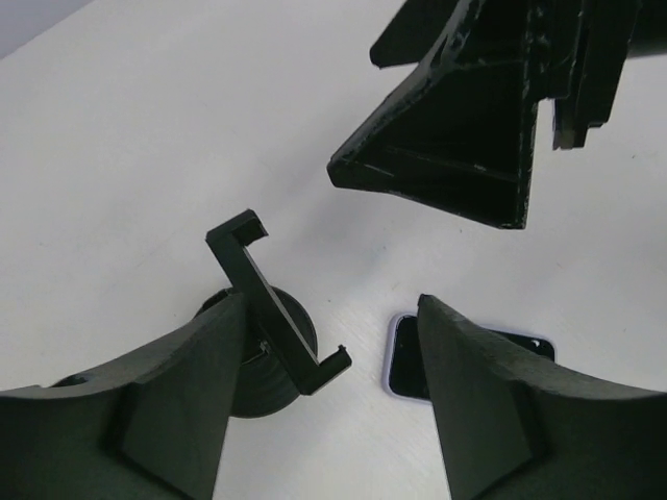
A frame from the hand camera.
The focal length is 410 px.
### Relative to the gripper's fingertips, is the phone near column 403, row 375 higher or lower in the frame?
lower

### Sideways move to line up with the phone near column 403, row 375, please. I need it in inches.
right 2.4

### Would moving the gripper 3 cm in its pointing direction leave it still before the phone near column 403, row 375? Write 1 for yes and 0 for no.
1

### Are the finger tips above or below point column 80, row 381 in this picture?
above

